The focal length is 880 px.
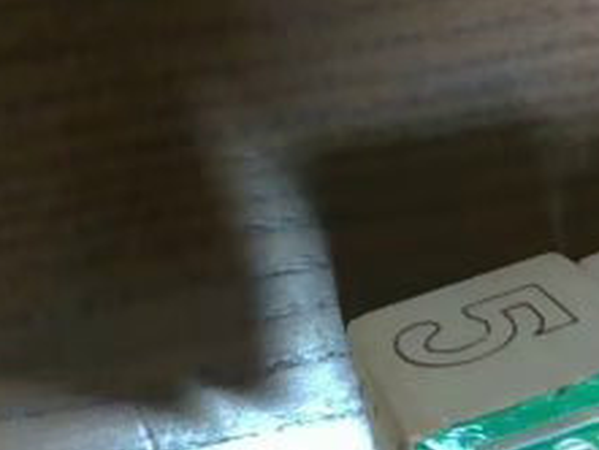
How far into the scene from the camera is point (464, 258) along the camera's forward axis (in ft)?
0.37

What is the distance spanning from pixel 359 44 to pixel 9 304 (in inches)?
1.99

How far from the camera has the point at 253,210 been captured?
0.10 metres

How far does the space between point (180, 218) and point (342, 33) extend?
28 mm

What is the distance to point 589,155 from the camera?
4.35 inches

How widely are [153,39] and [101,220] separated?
21 mm

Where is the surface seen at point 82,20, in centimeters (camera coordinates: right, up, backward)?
(-2.3, 2.2, -9.6)

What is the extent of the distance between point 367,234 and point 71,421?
0.04 meters

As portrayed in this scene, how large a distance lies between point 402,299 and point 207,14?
0.04 meters

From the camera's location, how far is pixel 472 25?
0.339 ft

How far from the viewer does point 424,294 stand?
0.367ft

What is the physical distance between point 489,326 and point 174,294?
3.7 centimetres

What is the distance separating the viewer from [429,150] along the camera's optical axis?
10.7 cm

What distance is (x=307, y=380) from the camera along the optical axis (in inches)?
4.43

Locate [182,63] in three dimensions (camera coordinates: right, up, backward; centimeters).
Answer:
(-1.3, 1.8, -9.9)

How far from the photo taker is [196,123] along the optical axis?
0.331ft

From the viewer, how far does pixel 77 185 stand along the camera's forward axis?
0.330ft

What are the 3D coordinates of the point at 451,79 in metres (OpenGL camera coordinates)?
(0.018, 0.017, -0.105)
